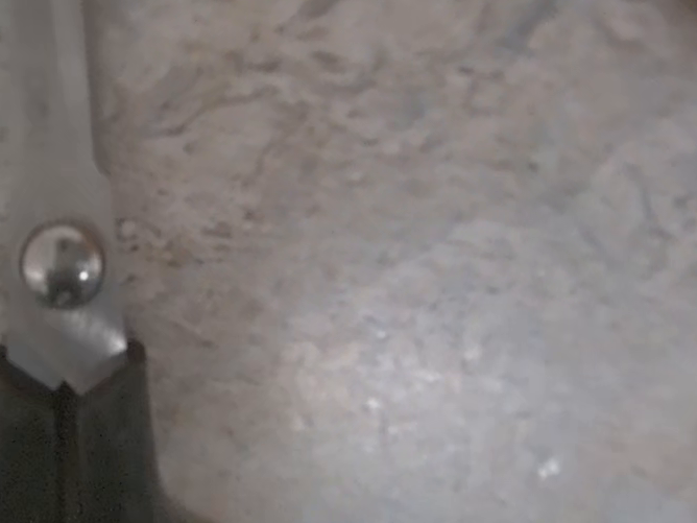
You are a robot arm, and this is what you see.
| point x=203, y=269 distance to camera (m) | 0.074 |
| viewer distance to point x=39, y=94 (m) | 0.063 |
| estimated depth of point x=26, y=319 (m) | 0.070 |
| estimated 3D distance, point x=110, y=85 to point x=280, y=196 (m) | 0.020 |
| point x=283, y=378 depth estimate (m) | 0.082 |
